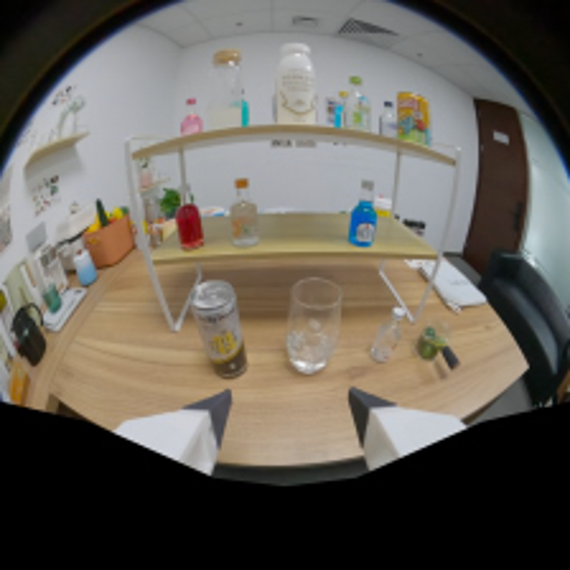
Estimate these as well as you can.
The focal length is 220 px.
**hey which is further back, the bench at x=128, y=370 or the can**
The bench is deeper.

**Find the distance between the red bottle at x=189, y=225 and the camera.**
Roughly 11.5 inches from the viewpoint.

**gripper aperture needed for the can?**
That'd be about 2.0 inches.

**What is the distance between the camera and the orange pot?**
I'd say 22.5 inches.

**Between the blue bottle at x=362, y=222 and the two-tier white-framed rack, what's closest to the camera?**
Looks like the blue bottle.

